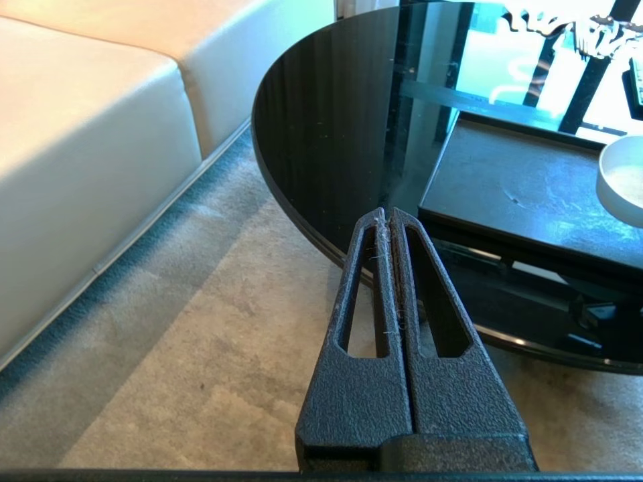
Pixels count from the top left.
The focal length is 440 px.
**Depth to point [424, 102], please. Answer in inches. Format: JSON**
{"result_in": 28.0}

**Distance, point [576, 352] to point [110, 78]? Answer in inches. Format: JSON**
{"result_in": 34.0}

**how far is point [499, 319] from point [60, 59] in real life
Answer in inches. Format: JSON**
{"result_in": 36.3}

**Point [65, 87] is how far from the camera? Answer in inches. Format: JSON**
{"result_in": 31.4}

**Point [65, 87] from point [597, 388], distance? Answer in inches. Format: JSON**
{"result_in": 44.7}

